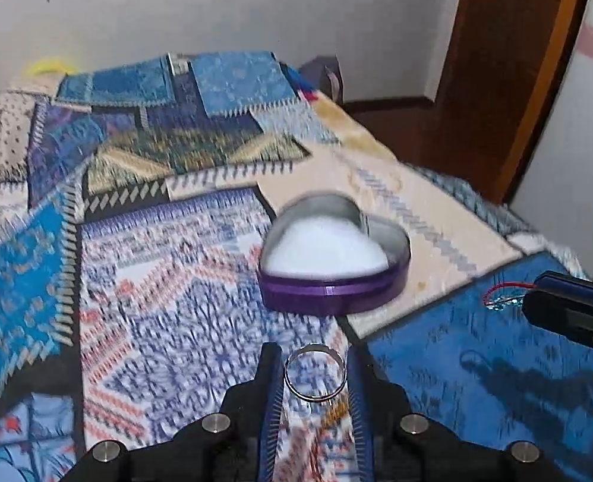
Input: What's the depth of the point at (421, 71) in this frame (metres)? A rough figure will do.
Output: 2.01 m
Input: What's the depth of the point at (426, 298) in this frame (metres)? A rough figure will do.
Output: 0.24 m
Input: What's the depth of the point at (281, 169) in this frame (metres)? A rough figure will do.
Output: 0.38 m
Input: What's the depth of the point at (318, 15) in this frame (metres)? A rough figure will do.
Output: 1.47 m
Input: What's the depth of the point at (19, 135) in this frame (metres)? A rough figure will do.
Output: 0.43 m
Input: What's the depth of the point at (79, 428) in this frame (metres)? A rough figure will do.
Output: 0.15 m
